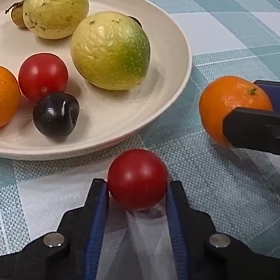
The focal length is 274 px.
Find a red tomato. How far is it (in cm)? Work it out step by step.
Position in the image: (138, 179)
Edges: (107, 177), (167, 185)
Size in pixels = √((167 - 107)² + (185 - 177)²) = 61 px
Actual size ≈ 2.7 cm
Distance = focal length · actual size / size in pixels = 274 · 2.7 / 61 = 12.1 cm
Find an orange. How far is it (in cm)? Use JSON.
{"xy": [226, 105], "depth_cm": 12.7}
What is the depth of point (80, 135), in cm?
15.4
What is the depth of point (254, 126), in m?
0.113
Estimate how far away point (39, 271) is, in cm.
6.4
